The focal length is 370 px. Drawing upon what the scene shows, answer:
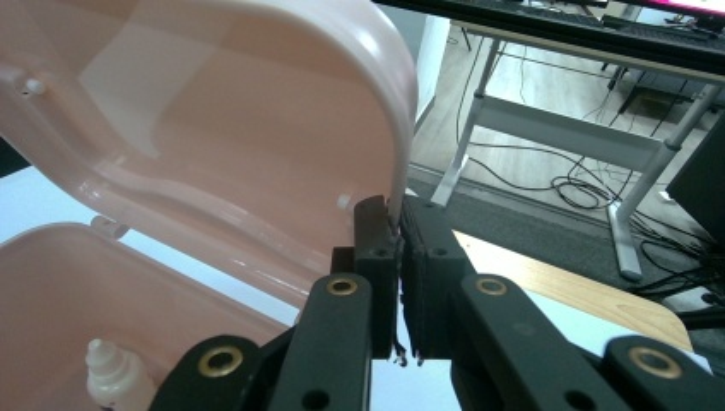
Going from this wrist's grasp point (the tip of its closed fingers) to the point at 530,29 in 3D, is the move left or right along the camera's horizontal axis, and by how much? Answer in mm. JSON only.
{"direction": "right", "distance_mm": 393}

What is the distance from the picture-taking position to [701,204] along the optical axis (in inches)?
59.82

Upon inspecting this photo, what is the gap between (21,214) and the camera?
400 millimetres

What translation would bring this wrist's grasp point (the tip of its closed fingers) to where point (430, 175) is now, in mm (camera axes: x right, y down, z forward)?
(312, -145, 1639)

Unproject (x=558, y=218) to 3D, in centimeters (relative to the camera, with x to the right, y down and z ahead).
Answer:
(85.0, 5.7, 160.1)

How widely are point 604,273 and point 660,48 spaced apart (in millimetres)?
858

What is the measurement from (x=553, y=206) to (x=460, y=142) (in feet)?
1.643

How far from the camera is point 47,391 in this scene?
0.857ft

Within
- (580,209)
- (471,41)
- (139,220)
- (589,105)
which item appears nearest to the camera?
(139,220)

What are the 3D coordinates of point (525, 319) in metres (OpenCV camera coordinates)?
(0.027, 0.019, 0.061)

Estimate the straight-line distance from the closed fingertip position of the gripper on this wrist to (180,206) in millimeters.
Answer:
151

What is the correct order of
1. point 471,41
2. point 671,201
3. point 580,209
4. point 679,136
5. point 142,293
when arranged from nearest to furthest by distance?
point 142,293 < point 679,136 < point 580,209 < point 671,201 < point 471,41

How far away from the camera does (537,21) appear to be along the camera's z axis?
2.825 feet

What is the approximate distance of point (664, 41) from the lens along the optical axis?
81.0 cm

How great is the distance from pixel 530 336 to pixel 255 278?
0.163m

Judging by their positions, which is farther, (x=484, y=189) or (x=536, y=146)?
(x=536, y=146)

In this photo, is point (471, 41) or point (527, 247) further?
point (471, 41)

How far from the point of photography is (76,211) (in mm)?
414

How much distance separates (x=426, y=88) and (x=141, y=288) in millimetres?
2010

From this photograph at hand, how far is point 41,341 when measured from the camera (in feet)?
0.812

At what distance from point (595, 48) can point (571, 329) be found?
0.765 metres

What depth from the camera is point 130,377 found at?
0.756ft

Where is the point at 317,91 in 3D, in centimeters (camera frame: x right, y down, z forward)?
(-1.5, -3.9, 12.8)

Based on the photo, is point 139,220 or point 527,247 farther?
point 527,247

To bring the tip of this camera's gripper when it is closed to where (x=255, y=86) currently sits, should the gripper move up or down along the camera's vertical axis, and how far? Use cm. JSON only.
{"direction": "up", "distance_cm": 5.3}

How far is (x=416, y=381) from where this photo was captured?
1.008 ft

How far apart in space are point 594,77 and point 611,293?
3.453m
